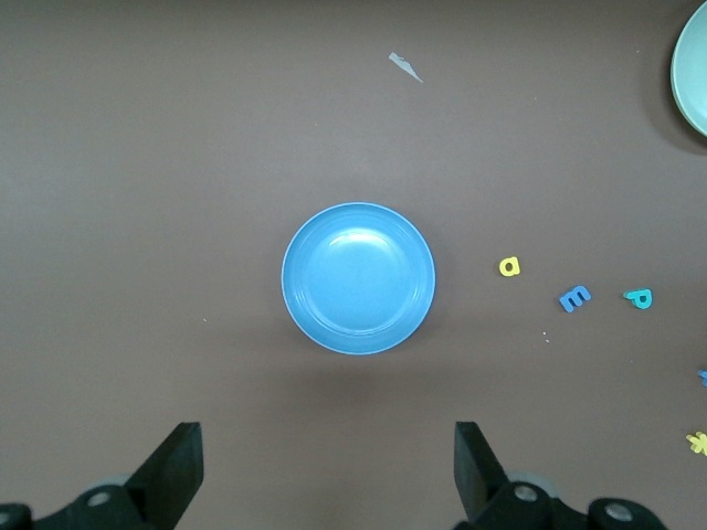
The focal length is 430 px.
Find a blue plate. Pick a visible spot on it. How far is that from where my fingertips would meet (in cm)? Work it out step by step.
Where the fingertips would meet: pixel (330, 431), depth ≈ 16.4 cm
Blue plate: pixel (358, 278), depth ≈ 56.9 cm
Ahead = object depth - fingertip depth = 56.9 - 16.4 = 40.5 cm
Right of the fingertips ≈ 1.2 cm
Down from the fingertips ≈ -5.0 cm
Straight-line distance = √(ahead² + right² + down²) = √(40.5² + 1.2² + (-5.0)²) = 40.8 cm
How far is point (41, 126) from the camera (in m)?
0.571
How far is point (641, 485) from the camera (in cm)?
58.9
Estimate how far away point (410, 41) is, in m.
0.546
